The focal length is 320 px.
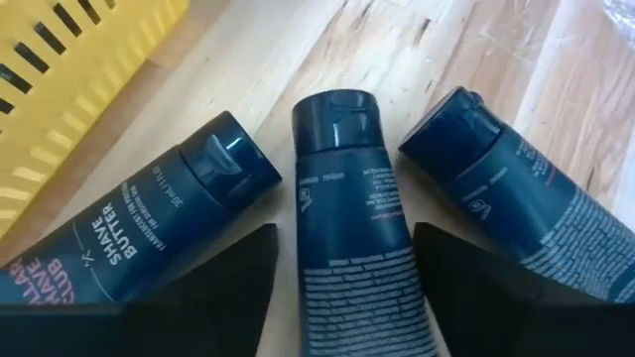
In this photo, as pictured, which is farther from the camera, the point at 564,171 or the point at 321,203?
the point at 564,171

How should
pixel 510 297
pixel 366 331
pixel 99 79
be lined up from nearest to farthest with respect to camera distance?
pixel 510 297 < pixel 366 331 < pixel 99 79

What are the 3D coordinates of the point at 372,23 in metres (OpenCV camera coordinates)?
(0.022, -0.067, 0.135)

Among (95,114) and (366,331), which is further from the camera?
(95,114)

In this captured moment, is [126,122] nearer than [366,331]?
No

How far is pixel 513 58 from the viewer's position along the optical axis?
0.13 meters

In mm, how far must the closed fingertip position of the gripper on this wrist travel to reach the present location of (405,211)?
23

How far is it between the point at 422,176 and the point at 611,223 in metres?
0.06

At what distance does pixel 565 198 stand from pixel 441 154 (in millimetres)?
39

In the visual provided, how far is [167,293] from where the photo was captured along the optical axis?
61 millimetres

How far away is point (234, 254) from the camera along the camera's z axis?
3.14 inches

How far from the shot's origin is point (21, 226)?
0.361 feet

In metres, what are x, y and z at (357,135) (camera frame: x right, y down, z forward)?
(0.011, -0.014, 0.095)

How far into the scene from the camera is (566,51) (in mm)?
136

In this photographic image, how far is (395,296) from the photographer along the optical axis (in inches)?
3.42

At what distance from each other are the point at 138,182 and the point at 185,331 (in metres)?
0.06

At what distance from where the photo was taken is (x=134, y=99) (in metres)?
0.12

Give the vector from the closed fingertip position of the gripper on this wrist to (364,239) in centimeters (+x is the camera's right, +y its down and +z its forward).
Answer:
(0.2, -0.3, -2.2)

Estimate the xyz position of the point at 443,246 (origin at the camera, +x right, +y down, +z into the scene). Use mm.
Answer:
(34, 18, 87)

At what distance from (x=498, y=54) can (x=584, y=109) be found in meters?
0.04

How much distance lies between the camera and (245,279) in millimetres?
73

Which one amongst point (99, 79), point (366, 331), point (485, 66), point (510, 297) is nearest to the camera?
point (510, 297)

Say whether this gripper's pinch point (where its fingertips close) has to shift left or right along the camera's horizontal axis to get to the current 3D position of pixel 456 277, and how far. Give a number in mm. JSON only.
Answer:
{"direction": "right", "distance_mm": 24}

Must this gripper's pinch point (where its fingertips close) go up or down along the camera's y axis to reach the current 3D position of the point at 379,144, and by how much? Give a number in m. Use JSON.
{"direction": "up", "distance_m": 0.031}

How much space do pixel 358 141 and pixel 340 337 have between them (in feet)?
0.18

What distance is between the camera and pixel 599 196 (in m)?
0.12

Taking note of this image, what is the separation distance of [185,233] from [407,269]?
64 mm
